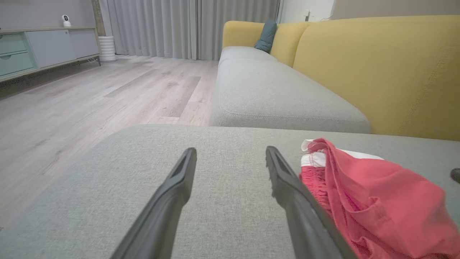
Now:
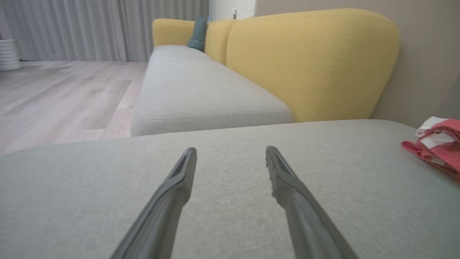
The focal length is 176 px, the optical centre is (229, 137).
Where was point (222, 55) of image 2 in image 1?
[290, 58]
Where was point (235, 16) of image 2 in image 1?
[307, 18]
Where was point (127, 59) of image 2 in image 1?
[197, 58]
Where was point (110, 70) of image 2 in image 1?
[183, 67]
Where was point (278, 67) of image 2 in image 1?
[357, 73]
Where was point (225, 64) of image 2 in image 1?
[292, 66]
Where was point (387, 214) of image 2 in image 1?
out of view
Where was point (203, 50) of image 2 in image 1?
[269, 52]
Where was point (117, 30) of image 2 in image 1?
[192, 31]
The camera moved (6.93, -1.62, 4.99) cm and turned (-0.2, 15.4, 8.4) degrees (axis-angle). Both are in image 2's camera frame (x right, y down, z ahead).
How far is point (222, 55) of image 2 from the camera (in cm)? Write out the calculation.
Match in image 1: (290, 58)
Lens distortion: small
Without the rotation = (290, 58) rotated by (0.2, -15.4, -8.4) degrees = (229, 57)
Parallax in x = 229 - 222 = 7 px, too small to triangulate
Depth by eye: about 157.1 cm
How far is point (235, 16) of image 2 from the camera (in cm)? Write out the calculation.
Match in image 1: (307, 18)
Lens distortion: small
Without the rotation = (307, 18) rotated by (0.2, -15.4, -8.4) degrees = (239, 19)
Parallax in x = 239 - 235 = 4 px, too small to triangulate
Depth by eye: about 200.9 cm
